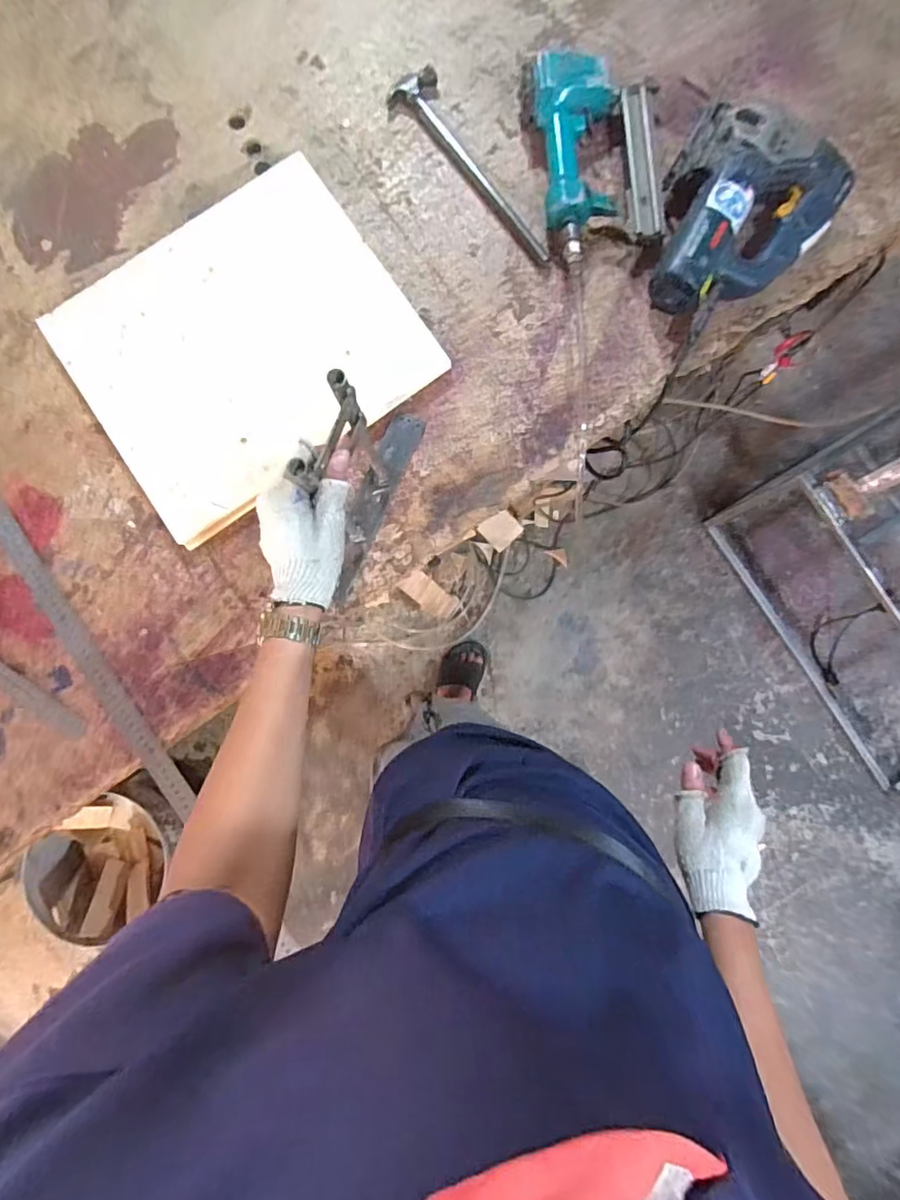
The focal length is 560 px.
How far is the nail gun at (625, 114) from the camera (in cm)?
66.9
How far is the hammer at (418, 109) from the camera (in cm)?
69.9
